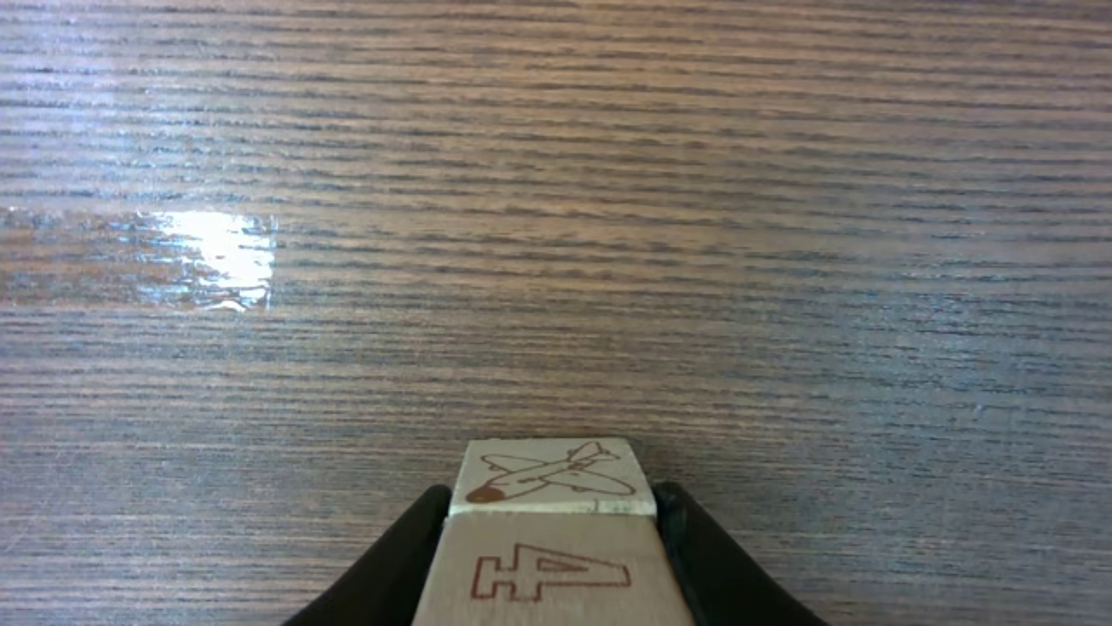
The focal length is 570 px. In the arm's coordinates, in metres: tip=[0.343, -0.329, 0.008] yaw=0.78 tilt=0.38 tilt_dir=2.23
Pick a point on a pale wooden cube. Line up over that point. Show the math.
Pale wooden cube: at (555, 477)
Going straight down, the gripper lands at: (551, 514)
Offset right in the picture: about 0.000 m
Offset up in the picture: about 0.007 m
Picture right, in the arm's axes = (cos(yaw), sin(yaw)) = (cos(0.78), sin(0.78)) = (0.711, 0.703)
Picture up, in the arm's axes = (-sin(yaw), cos(yaw)) = (-0.703, 0.711)
Move = offset right * picture right + offset up * picture up = 0.000 * (0.711, 0.703) + 0.007 * (-0.703, 0.711) = (-0.005, 0.005) m
New position = tip + move = (0.343, -0.329) + (-0.005, 0.005) = (0.338, -0.324) m
Length of the move = sqrt((-0.005)^2 + 0.005^2) = 0.007 m
Already lined up (within 0.02 m)? 0.007 < 0.02, so yes
